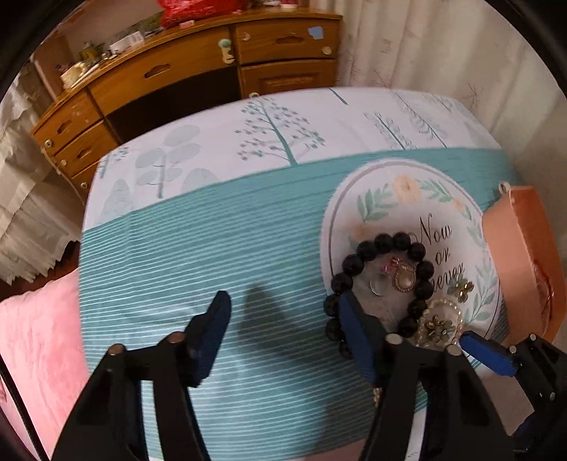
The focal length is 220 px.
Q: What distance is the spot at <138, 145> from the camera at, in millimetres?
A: 216
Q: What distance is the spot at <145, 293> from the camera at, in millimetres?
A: 145
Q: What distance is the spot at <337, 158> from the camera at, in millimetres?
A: 192
